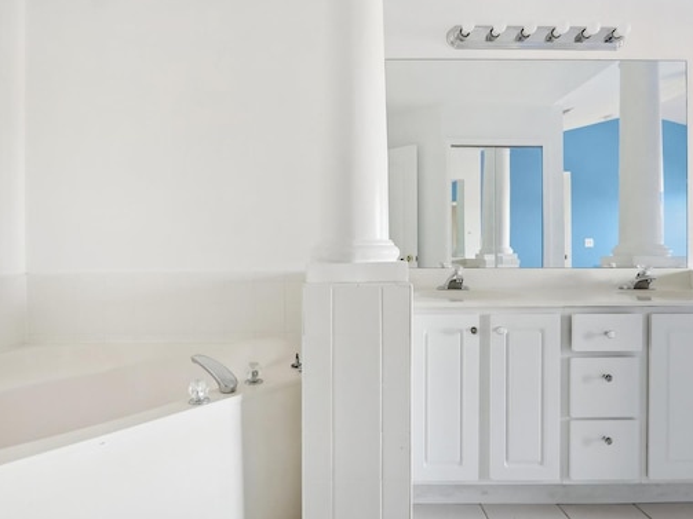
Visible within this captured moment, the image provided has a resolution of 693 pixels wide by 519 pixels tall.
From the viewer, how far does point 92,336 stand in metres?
2.41

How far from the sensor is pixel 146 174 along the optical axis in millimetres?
2419

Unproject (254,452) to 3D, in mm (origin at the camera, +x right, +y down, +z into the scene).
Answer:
(-286, 597, 1552)

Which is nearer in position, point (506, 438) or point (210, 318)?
point (506, 438)

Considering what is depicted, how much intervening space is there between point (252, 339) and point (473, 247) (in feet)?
3.82

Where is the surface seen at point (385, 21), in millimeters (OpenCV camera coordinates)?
(193, -1194, 2479)

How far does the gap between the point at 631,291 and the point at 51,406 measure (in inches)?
97.1

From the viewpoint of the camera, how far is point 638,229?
8.13ft

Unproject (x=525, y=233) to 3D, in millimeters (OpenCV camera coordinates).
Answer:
(880, -129, 2453)

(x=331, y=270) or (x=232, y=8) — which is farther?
(x=232, y=8)

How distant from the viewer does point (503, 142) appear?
2.43 meters

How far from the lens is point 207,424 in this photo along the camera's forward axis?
1414mm

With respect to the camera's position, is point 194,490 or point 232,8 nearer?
point 194,490

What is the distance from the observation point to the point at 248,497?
1541 mm

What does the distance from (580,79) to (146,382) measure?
8.09 feet

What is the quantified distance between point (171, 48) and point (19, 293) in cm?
138

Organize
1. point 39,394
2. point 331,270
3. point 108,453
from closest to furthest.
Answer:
1. point 108,453
2. point 331,270
3. point 39,394

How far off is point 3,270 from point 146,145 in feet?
2.83

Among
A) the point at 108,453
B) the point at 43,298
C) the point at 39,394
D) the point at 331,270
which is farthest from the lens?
the point at 43,298

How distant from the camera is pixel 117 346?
233 centimetres

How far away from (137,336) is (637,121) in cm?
268

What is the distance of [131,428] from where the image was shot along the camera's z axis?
126cm

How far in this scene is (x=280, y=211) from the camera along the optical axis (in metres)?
2.44
